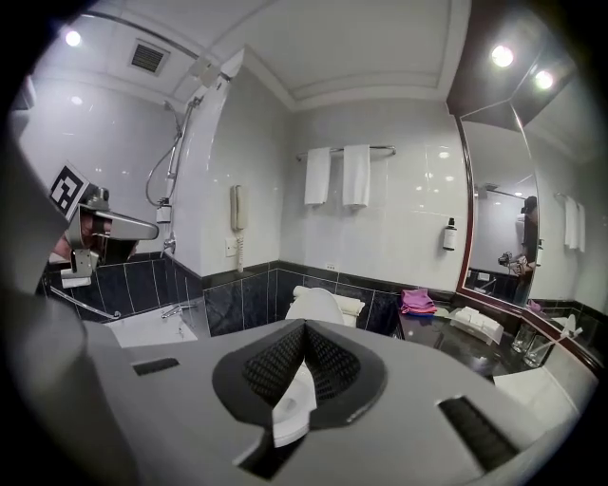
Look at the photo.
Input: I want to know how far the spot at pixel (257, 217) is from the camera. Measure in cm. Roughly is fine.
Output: Estimated at 82 centimeters.
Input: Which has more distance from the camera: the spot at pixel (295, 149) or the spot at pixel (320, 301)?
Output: the spot at pixel (295, 149)
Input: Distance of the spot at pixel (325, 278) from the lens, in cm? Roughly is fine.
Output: The depth is 90 centimeters.
